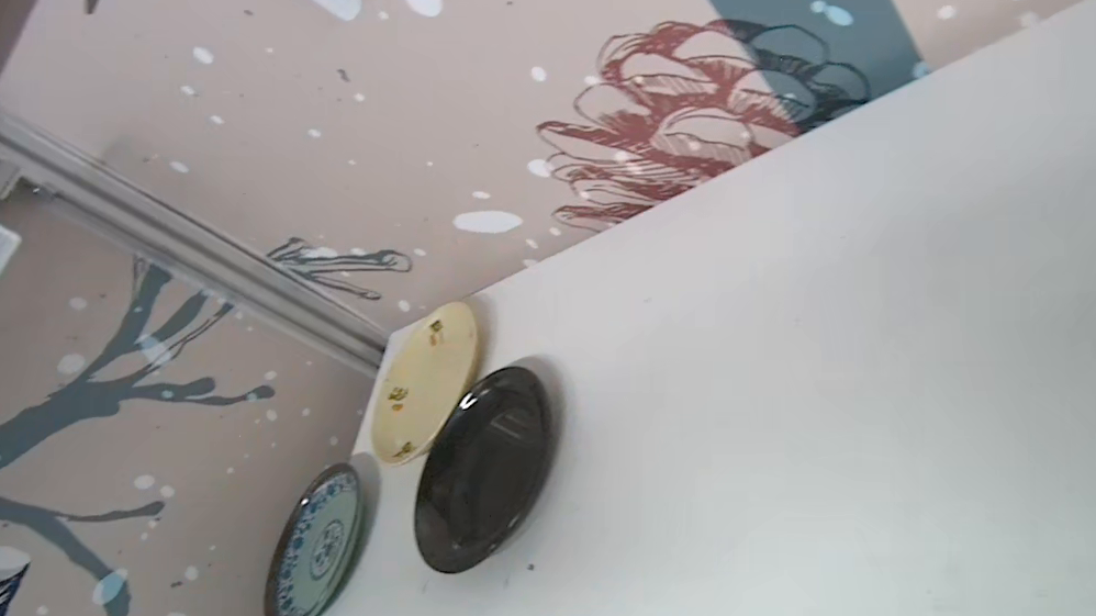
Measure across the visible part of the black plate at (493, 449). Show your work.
Actual size ≈ 14.9 cm
Edges: (430, 565), (537, 378)
Size in the image = sqrt((537 - 430)^2 + (565 - 378)^2) = 215 px
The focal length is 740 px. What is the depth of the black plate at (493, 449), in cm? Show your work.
Distance from the camera = focal length * actual size / size in the image = 740 * 14.9 / 215 = 51.3 cm
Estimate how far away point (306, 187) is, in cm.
64.8
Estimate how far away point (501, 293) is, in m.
0.673
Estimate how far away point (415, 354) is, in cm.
71.7
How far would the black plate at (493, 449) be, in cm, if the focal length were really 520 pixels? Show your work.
Distance from the camera = focal length * actual size / size in the image = 520 * 14.9 / 215 = 36.0 cm
